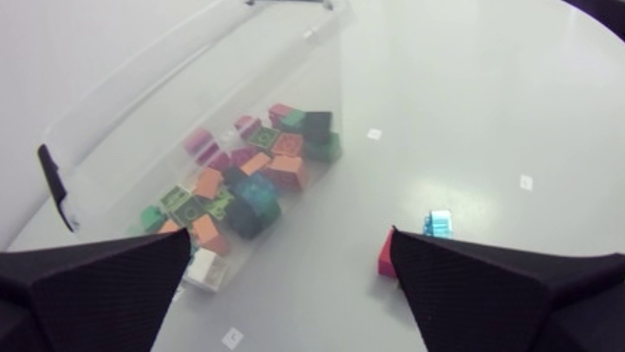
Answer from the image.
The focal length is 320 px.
The extra depth of the spot at pixel (x=232, y=85) over the spot at pixel (x=335, y=298) is 0.123 metres.
The estimated depth of the spot at pixel (x=135, y=75) from the camera is 0.291 metres.
The spot at pixel (x=191, y=85) has a depth from the camera of 0.349 metres.
